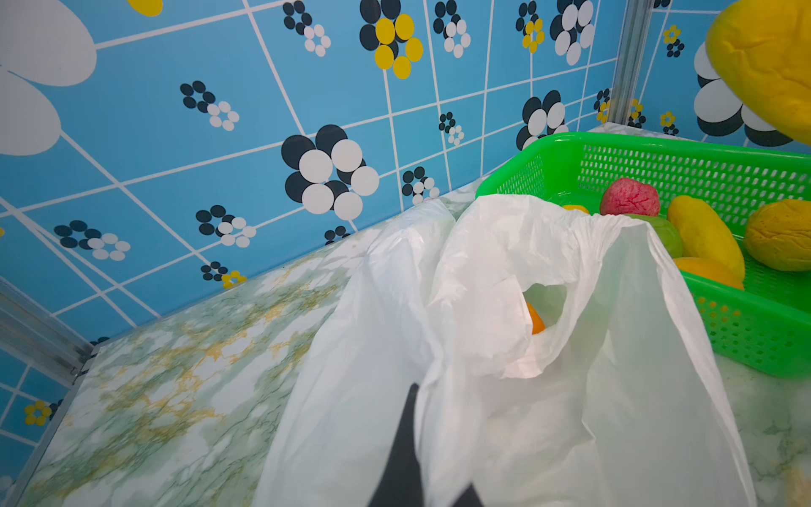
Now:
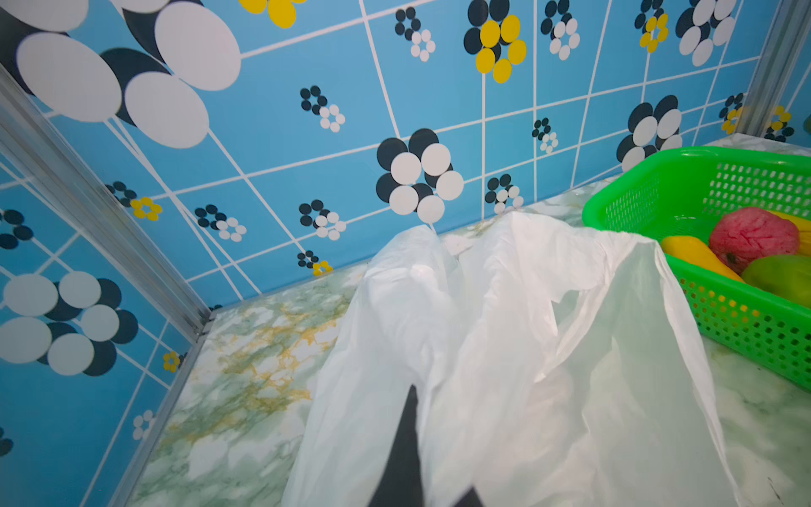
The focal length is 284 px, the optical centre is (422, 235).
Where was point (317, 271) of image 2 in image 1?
[227, 283]
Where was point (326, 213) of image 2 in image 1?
[230, 219]
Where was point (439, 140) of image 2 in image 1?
[347, 135]
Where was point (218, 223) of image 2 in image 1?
[90, 241]
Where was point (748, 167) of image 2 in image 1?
[608, 147]
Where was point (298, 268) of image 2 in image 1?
[204, 283]
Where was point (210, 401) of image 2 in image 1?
[90, 445]
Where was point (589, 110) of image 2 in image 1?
[487, 104]
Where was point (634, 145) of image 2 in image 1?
[530, 135]
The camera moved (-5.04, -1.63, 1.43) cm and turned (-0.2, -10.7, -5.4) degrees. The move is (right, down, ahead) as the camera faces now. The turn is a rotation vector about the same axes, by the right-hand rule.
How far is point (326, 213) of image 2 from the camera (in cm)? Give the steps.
Match in image 1: (230, 219)
Lens distortion: small
Without the rotation = (230, 219) rotated by (0.2, 10.7, 5.4) degrees = (301, 206)
Disparity in x = 301 − 326 = -25 px
Pixels from centre = 301 − 422 = -121 px
Depth = (focal length × move right − pixels from centre × move ahead) ÷ disparity = (284 × (-5.04) − (-121) × 1.43) ÷ (-25) = (-1431.36 − (-173.03)) ÷ (-25) = -1258.33 ÷ (-25) = 50.3 cm
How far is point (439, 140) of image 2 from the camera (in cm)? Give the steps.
Match in image 1: (347, 135)
Lens distortion: small
Without the rotation = (347, 135) rotated by (0.2, 10.7, 5.4) degrees = (411, 133)
Disparity in x = 411 − 439 = -28 px
Pixels from centre = 411 − 422 = -11 px
Depth = (focal length × move right − pixels from centre × move ahead) ÷ disparity = (284 × (-5.04) − (-11) × 1.43) ÷ (-28) = (-1431.36 − (-15.73)) ÷ (-28) = -1415.63 ÷ (-28) = 50.6 cm
